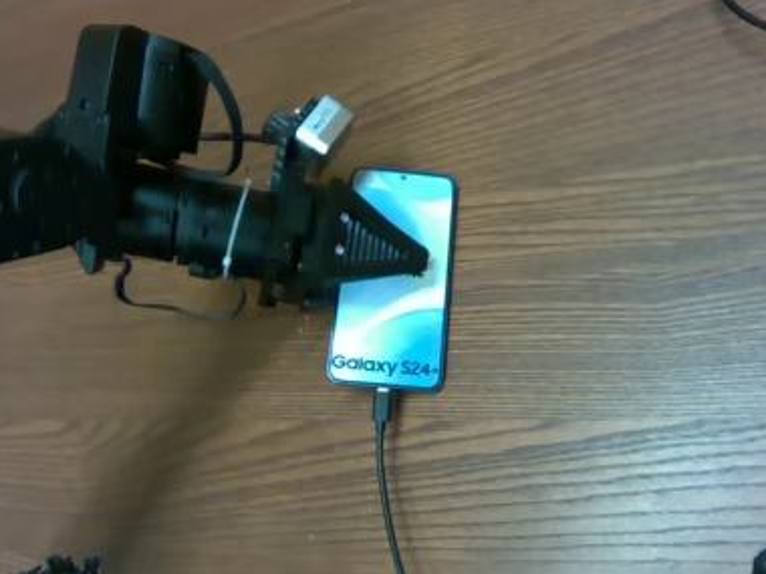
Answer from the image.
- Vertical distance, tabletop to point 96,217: 186 millimeters
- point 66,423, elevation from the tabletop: 0 millimeters
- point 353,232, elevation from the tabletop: 78 millimeters
